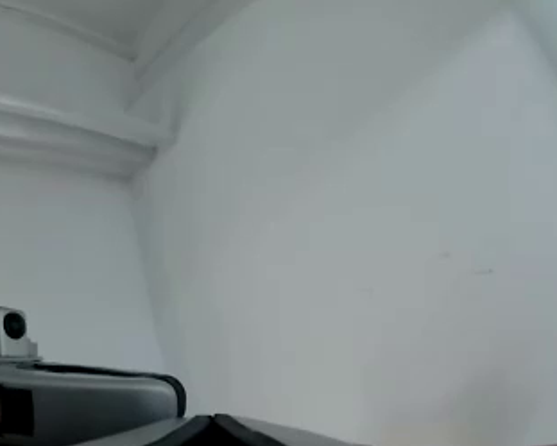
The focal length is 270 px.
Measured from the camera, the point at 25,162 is 109.4 centimetres away.
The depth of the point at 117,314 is 129.4 centimetres.
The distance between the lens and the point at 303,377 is 102.8 centimetres.
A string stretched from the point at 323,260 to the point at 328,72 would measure 74.7 centimetres.
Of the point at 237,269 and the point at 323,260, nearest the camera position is the point at 323,260.
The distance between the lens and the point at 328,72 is 109.0 centimetres.
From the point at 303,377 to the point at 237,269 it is 55.6 centimetres.
